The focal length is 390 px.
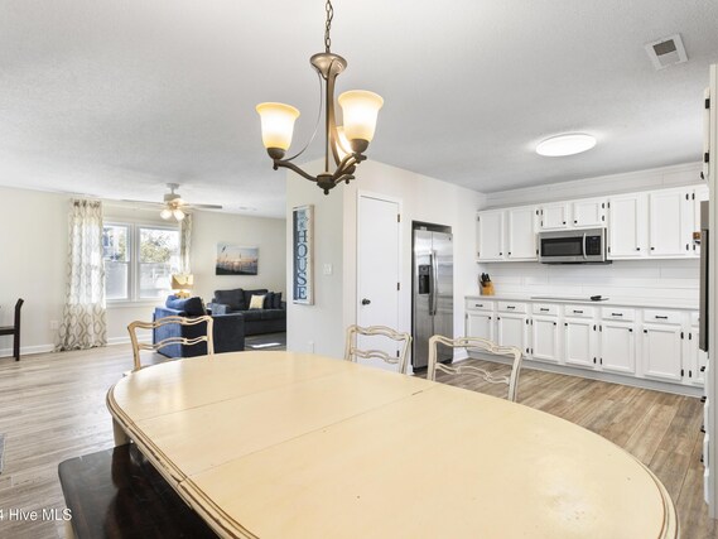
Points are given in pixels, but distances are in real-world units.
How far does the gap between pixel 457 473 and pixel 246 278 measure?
8055 mm

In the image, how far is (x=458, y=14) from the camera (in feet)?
5.97

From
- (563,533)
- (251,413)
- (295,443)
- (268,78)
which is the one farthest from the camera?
(268,78)

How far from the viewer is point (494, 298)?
5184mm

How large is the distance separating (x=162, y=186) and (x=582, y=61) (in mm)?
5193

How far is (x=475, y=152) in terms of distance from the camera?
3885mm

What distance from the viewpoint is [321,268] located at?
412cm

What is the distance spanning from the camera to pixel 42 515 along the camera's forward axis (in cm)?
200

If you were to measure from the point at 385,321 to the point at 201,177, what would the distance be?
2.97m

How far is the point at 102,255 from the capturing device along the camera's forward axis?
6486 millimetres

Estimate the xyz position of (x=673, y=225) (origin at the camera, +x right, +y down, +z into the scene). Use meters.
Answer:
(3.33, -0.47, 4.07)

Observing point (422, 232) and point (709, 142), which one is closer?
point (709, 142)

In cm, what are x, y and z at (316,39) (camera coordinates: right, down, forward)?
(-22, -120, 202)

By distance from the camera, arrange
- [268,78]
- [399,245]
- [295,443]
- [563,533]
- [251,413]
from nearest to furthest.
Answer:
1. [563,533]
2. [295,443]
3. [251,413]
4. [268,78]
5. [399,245]

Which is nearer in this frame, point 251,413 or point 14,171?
point 251,413

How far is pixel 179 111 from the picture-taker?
2.96 m

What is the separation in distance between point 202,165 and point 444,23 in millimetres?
3384

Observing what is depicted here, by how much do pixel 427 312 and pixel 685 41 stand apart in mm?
3392

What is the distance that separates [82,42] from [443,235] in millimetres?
4005

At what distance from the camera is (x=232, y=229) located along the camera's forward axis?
26.8ft

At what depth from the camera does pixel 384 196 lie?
14.1 feet

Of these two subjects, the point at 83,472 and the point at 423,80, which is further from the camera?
the point at 423,80

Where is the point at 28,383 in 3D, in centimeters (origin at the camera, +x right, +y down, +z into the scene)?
(-365, 126, 431)
